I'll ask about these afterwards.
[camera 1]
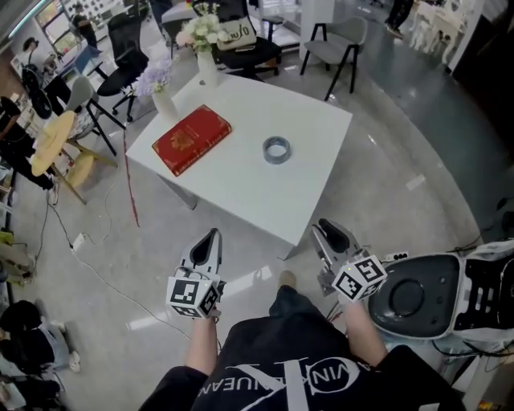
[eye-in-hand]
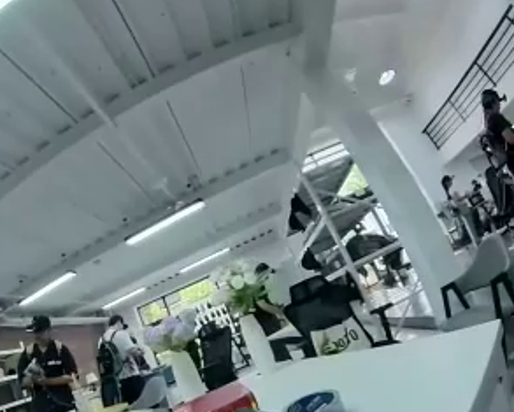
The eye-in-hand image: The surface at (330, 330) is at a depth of 174 cm.
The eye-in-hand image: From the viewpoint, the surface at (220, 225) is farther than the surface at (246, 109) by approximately 184 cm.
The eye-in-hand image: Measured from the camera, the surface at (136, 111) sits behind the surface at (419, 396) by 168 cm.
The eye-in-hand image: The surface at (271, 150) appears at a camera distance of 386 cm.
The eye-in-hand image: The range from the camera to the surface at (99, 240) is 351 cm.
